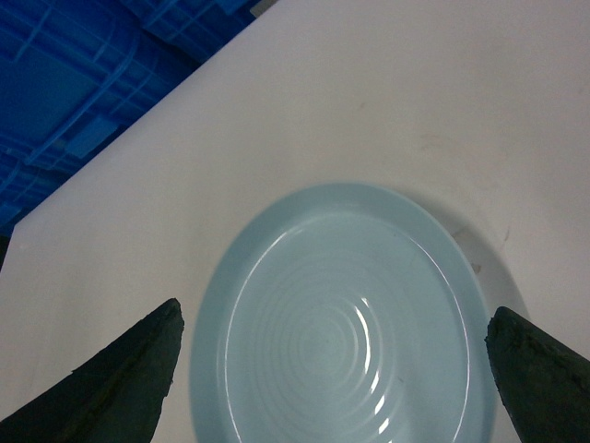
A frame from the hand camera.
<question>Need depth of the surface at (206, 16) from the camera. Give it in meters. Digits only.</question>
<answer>0.398</answer>
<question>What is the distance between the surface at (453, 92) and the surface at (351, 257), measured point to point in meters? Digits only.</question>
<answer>0.109</answer>
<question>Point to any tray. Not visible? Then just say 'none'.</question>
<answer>(341, 323)</answer>
